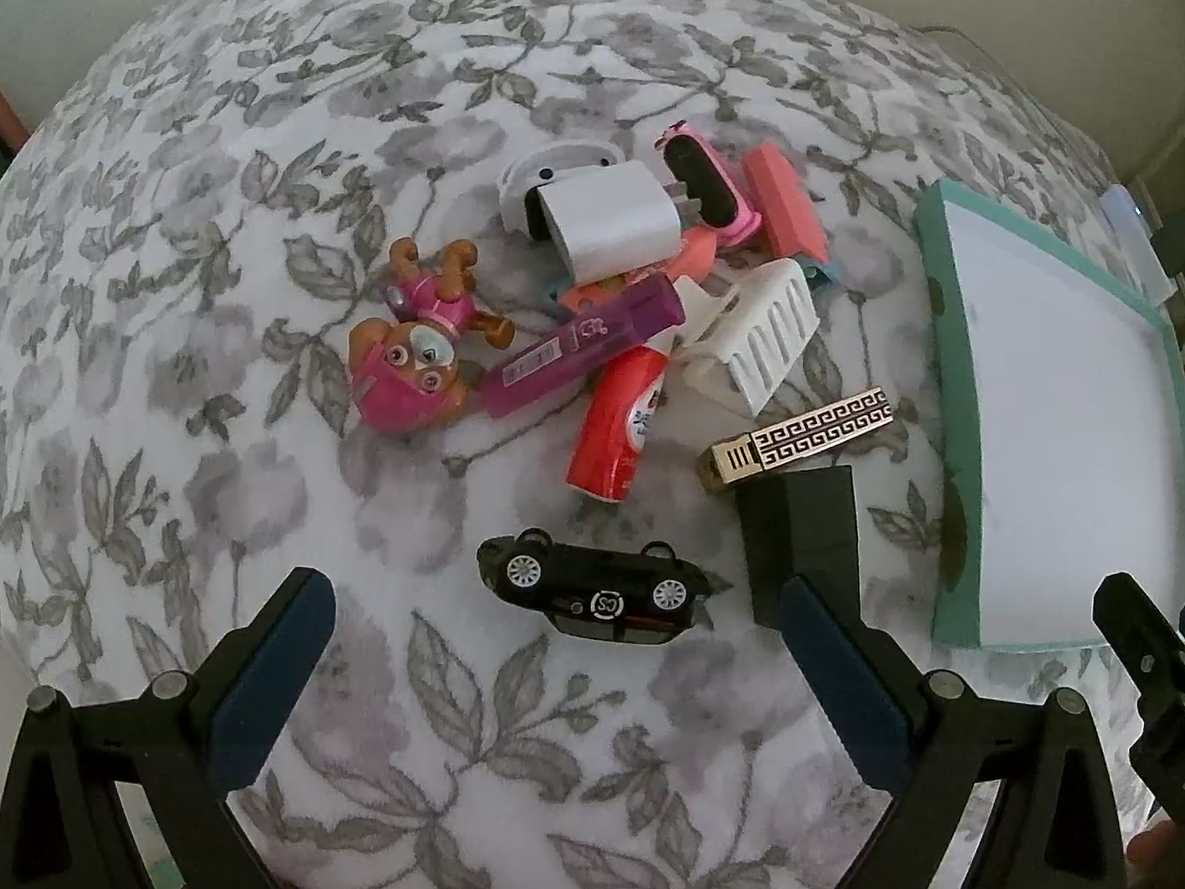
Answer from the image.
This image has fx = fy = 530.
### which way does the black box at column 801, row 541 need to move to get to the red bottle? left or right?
left

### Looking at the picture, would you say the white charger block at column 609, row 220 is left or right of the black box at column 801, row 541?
left

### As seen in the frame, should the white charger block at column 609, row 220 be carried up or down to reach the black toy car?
down

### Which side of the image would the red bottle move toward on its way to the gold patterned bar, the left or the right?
right

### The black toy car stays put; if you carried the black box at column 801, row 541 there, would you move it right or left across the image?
left

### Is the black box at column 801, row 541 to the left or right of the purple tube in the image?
right

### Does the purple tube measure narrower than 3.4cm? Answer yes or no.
yes

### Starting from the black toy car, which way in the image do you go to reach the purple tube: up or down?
up

